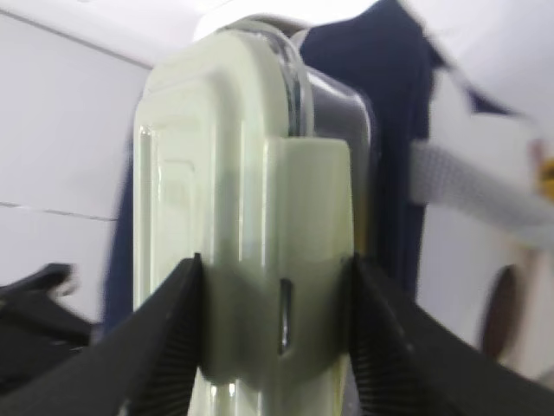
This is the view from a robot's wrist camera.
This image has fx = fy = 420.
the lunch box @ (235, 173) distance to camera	0.10 m.
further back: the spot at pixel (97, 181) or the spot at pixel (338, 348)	The spot at pixel (97, 181).
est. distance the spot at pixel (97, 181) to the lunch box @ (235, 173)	0.99 m.
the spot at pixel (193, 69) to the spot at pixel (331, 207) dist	0.06 m.
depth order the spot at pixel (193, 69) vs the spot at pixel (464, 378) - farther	The spot at pixel (193, 69).
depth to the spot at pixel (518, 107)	0.29 m.
